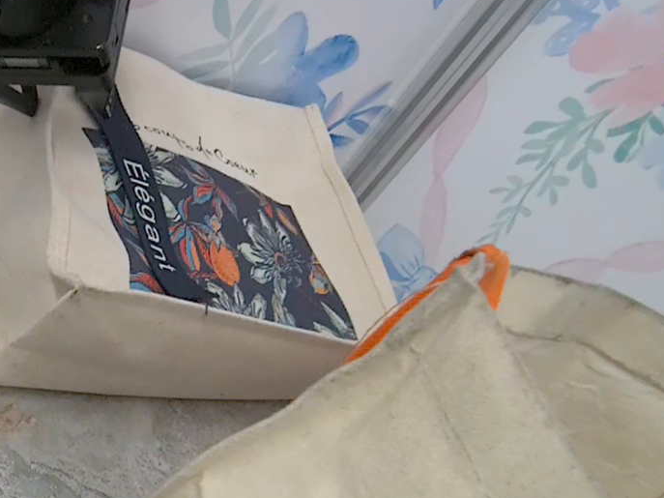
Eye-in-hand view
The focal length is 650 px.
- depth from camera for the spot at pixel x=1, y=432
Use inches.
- Approximately 14.5 in.
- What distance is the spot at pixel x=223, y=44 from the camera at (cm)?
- Approximately 57.4 cm.
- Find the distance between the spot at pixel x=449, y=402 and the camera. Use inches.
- Approximately 9.9 in.
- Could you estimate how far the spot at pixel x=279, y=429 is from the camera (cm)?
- Approximately 27.6 cm.
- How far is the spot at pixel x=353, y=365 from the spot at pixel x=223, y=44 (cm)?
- Approximately 37.8 cm.
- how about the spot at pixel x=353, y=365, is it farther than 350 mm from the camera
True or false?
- False.
